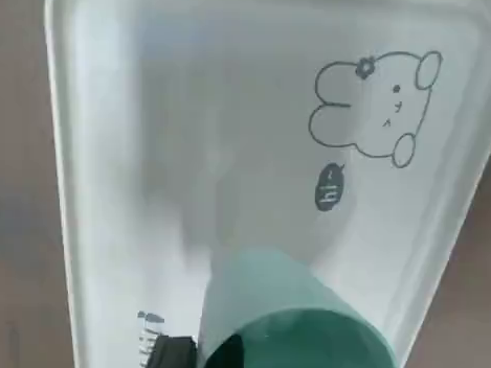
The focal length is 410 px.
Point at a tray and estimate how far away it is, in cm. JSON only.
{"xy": [312, 117], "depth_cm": 20.4}
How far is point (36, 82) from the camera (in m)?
0.18
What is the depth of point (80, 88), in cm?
18.4
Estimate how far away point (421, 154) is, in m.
0.22
